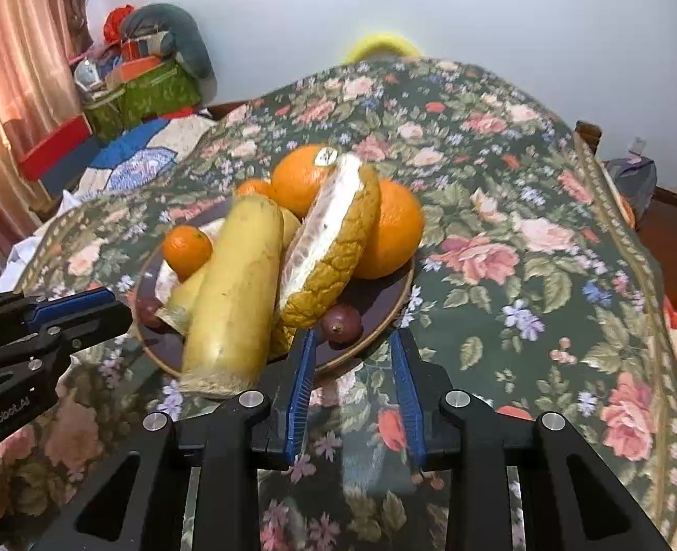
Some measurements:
the dark plate located at [391, 301] depth: 6.7 inches
the surface at [324, 40] distance from lens: 43.5 inches
distance to the surface at [107, 250] minus distance to the surface at [361, 415]: 4.1 inches
the surface at [390, 270] depth: 7.1 inches
camera range to the surface at [560, 337]: 6.3 inches
depth of the surface at [555, 181]: 11.4 inches
